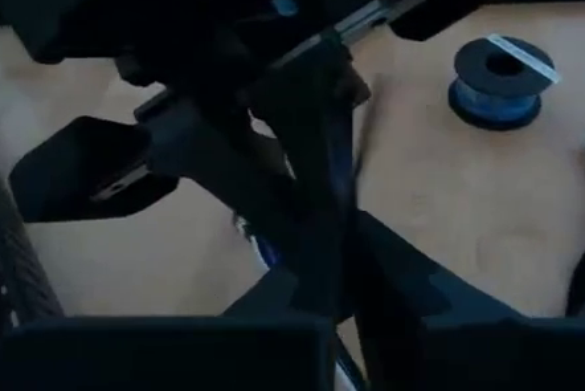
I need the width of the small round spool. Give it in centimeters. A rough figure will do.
Roughly 7 cm.
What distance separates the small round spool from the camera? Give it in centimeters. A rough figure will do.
Roughly 29 cm.
